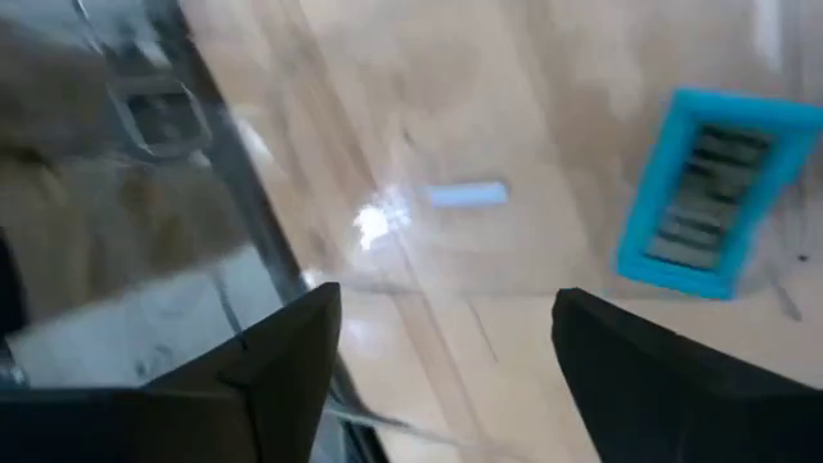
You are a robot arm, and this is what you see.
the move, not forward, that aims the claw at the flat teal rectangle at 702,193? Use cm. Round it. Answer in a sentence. Centering the claw on the flat teal rectangle at 702,193 means moving it 9cm to the right and 2cm up.
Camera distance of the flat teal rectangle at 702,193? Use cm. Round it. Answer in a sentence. The camera is separated from the flat teal rectangle at 702,193 by 14cm.
